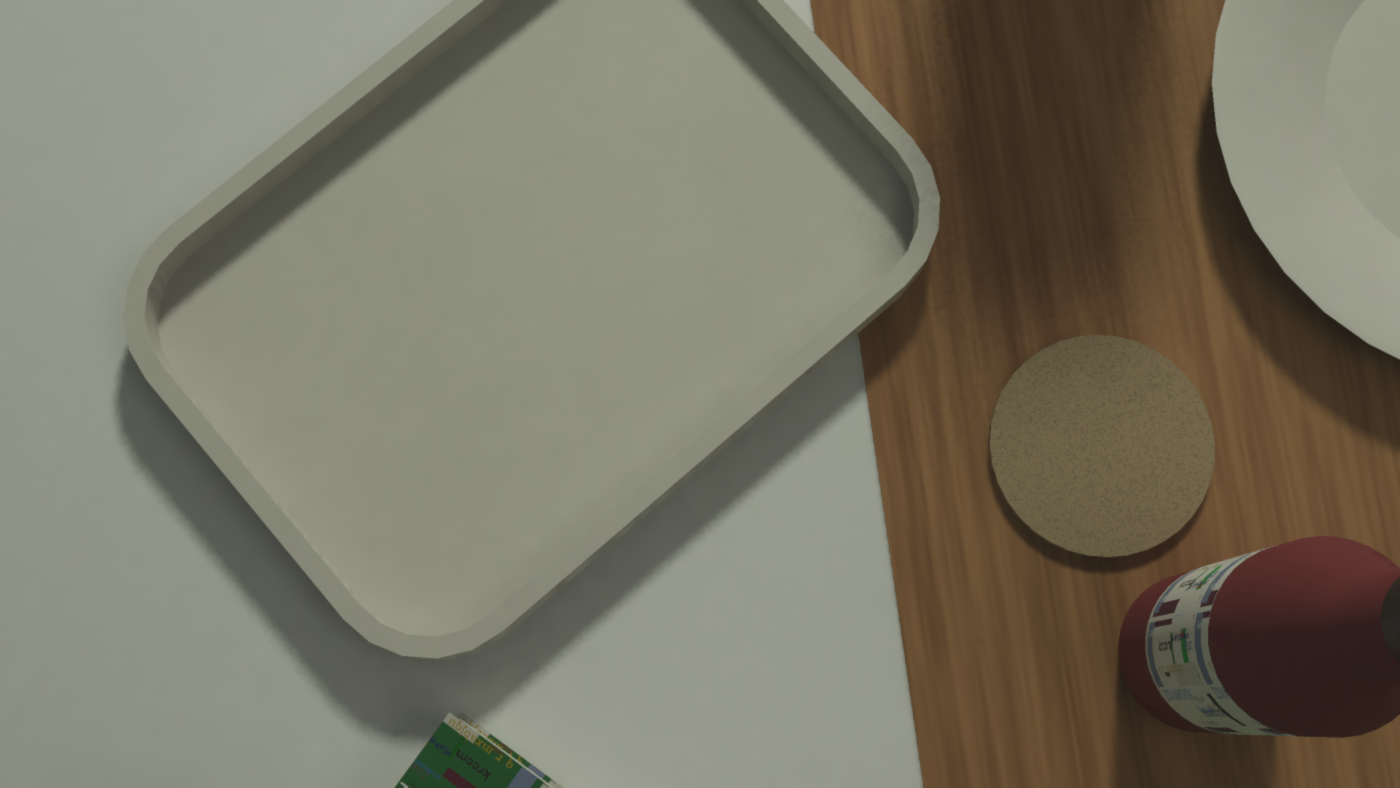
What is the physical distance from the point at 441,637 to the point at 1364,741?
34.7 cm

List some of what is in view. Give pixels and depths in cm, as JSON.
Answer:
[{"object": "tray", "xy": [524, 292], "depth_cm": 66.8}]

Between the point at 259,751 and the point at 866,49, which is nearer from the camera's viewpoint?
the point at 259,751

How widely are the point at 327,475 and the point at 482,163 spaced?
0.451 ft

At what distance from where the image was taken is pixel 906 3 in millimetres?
694

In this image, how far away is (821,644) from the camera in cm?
64.7

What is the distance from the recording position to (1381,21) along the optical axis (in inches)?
27.10

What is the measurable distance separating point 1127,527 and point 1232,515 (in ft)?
0.138

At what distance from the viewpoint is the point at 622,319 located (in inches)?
26.22

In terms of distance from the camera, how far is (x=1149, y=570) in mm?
651

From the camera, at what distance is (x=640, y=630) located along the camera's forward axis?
2.125 ft

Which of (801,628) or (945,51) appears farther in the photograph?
(945,51)

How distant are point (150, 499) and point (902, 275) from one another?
30.2cm

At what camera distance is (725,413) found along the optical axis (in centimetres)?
64.3

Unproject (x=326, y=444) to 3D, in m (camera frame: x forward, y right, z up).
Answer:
(0.656, -0.144, -0.019)

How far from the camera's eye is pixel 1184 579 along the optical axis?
59.7cm

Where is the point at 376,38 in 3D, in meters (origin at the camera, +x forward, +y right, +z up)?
(0.691, -0.131, 0.144)
